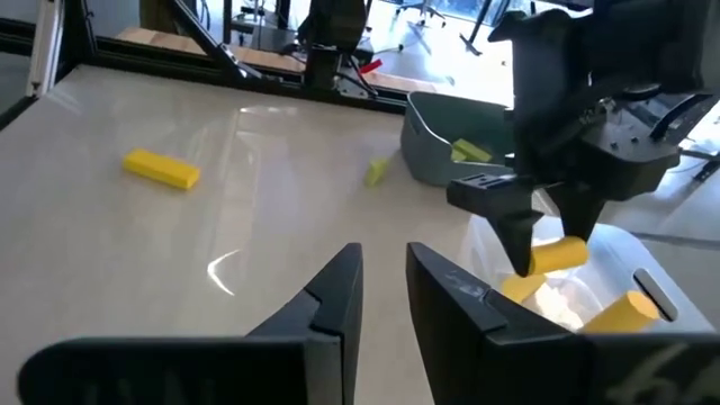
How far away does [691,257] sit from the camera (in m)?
2.010

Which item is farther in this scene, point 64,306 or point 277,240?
point 277,240

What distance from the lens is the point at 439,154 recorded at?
18.56 inches

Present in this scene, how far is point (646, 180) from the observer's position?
25.0cm

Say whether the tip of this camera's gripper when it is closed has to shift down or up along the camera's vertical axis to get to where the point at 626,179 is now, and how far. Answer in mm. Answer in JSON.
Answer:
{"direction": "up", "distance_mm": 32}

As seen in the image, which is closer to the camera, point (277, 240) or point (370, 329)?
point (370, 329)

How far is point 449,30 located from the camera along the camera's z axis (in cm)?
423.4

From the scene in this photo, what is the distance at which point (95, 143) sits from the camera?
1.376 feet

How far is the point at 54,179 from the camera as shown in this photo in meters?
0.367

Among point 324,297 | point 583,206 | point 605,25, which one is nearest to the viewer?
point 324,297

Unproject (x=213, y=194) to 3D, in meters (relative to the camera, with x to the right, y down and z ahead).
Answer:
(-0.159, -0.005, 0.403)

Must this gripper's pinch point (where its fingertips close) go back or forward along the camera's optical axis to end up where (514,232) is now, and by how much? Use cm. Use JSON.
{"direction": "forward", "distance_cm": 18.5}

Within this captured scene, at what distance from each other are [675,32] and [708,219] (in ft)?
9.933

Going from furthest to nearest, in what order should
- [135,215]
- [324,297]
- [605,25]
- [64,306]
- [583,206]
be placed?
[135,215], [583,206], [64,306], [605,25], [324,297]

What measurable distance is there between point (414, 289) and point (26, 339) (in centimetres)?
30.3

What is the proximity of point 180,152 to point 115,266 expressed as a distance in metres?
0.174

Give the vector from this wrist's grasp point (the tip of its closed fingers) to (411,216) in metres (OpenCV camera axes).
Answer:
(0.055, 0.003, 0.343)

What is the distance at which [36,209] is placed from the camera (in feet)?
1.098

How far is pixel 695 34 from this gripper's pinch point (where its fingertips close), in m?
0.223

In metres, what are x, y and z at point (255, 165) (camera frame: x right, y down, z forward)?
(-0.127, -0.041, 0.458)

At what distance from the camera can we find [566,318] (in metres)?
0.383

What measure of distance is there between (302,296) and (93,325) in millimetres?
282

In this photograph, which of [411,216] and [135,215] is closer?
[135,215]

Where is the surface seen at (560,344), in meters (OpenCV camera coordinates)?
(0.022, 0.016, 0.039)

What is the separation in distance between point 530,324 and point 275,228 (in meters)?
0.345

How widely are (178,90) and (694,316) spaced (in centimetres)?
66.8

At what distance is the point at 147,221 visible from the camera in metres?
0.354
